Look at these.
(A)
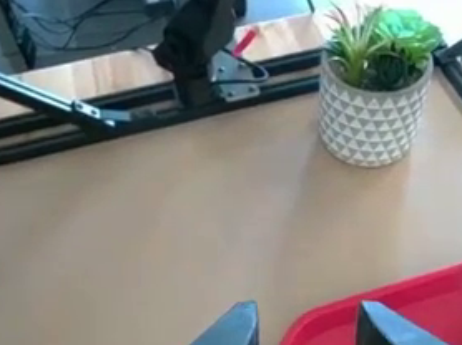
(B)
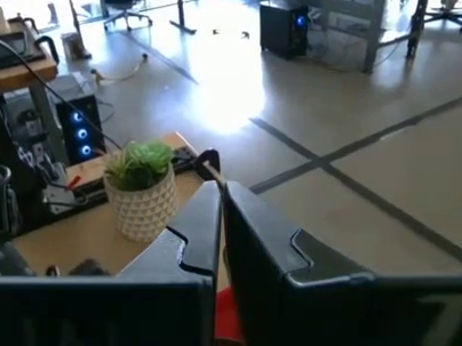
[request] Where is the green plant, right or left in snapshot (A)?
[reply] right
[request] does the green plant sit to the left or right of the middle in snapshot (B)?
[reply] left
